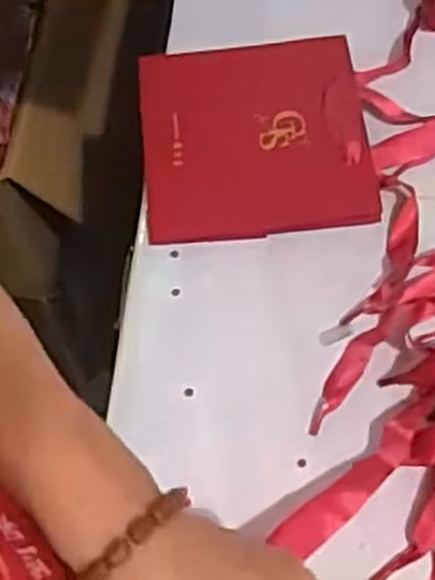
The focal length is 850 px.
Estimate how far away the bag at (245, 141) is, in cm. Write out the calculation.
Opposite edges: (143, 156), (366, 131)
Real span ≈ 14.2 cm
Span in the image = √((366 - 143)² + (156 - 131)²) = 224 px
Depth = focal length · real span / span in the image = 850 · 14.2 / 224 = 53.9 cm
